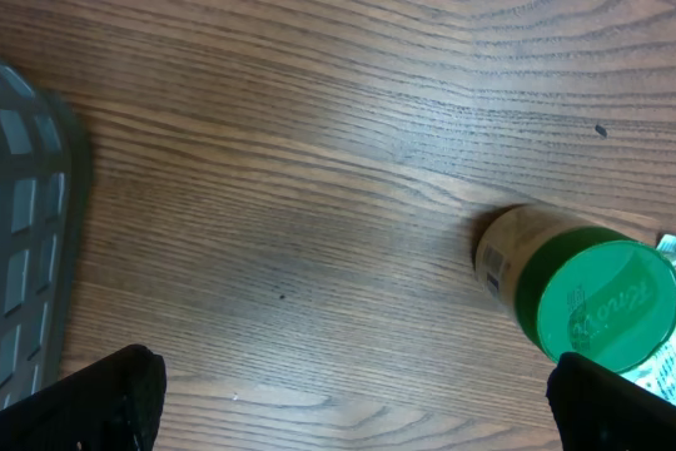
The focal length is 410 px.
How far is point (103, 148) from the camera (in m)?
0.233
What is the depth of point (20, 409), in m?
0.063
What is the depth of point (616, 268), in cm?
17.3
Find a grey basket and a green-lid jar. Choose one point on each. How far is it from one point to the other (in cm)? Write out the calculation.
Grey basket: pixel (16, 135), depth ≈ 15.7 cm
Green-lid jar: pixel (583, 283), depth ≈ 17.5 cm
Offset in the image plane ≈ 23.9 cm
Depth offset = 17.5 - 15.7 = 1.8 cm
Straight-line distance = √(offset in the image plane² + depth offset²) = √(23.9² + 1.8²) = 24.0 cm
